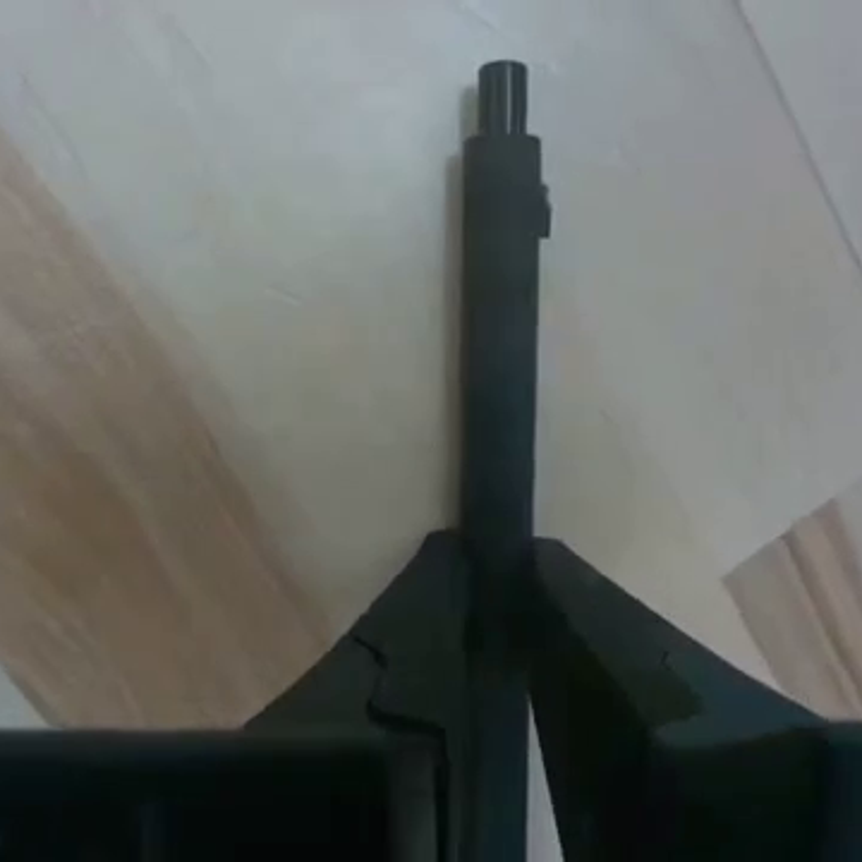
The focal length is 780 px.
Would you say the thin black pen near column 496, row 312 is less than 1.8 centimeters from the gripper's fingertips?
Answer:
no
